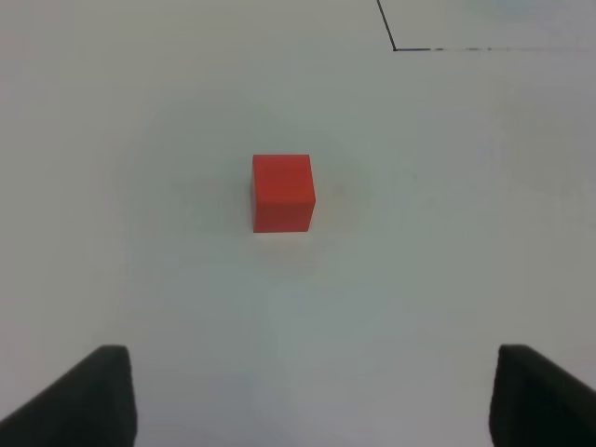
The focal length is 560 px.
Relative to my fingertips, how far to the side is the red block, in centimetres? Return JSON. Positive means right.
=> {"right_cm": -1.6}
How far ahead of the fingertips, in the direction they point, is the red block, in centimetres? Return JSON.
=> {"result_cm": 25.9}
